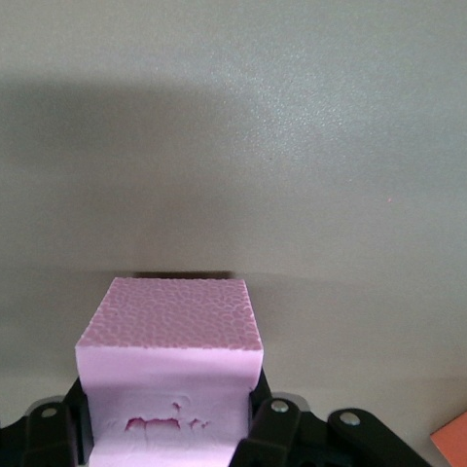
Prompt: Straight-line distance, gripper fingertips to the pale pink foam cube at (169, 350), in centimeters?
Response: 5.3

